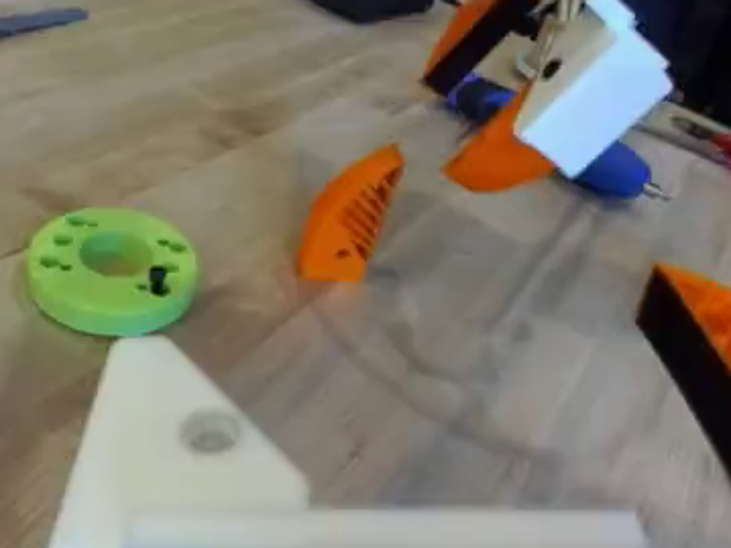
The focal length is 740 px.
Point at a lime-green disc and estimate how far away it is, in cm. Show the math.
Pixel: (113, 271)
Endpoints: (27, 271), (198, 271)
Size in pixels = 198 - 27 = 171 px
Physical size ≈ 8.6 cm
Depth = focal length × physical size / size in pixels = 740 × 8.6 / 171 = 37.2 cm
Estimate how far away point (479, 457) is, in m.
0.370
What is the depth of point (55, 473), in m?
0.307
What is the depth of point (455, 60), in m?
0.423
